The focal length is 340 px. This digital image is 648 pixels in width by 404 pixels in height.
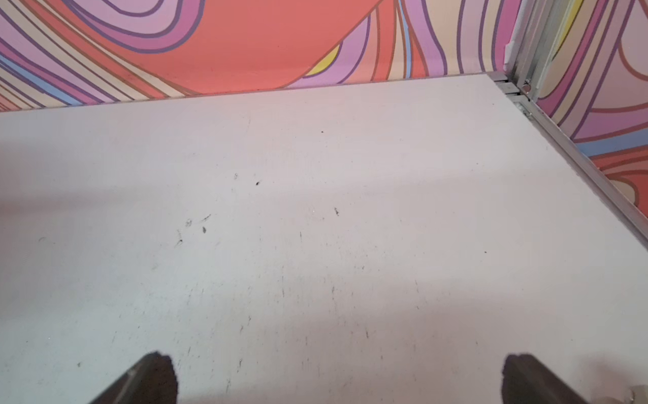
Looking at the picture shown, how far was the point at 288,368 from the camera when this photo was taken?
0.189 metres

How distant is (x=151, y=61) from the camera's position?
39.5 cm

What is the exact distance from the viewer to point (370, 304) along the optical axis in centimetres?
21.0

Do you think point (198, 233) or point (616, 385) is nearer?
point (616, 385)

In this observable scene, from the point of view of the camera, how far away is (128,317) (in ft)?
0.706

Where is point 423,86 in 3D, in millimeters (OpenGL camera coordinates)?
(114, 123, -376)

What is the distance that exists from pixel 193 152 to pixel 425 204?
211 mm

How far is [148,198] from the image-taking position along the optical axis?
282 mm

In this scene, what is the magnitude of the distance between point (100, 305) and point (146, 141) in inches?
6.38

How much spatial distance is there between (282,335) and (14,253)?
0.201m

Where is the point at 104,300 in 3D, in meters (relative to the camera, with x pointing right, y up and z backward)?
(-0.135, -0.056, -0.224)

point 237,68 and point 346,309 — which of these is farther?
point 237,68

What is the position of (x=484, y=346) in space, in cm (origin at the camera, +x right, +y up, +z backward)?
(8.9, -7.4, -18.8)

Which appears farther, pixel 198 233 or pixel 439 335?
pixel 198 233

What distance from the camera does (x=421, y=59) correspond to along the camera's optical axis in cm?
41.6

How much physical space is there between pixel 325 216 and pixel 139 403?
7.16 inches

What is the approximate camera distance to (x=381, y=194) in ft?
0.886

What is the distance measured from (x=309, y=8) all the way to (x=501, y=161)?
254mm

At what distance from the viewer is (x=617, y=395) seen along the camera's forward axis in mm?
167

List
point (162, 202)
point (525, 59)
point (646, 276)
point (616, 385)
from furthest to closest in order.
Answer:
1. point (525, 59)
2. point (162, 202)
3. point (646, 276)
4. point (616, 385)

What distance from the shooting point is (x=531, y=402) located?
0.082 metres

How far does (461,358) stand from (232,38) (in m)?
0.368

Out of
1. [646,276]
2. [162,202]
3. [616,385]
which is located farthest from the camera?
[162,202]
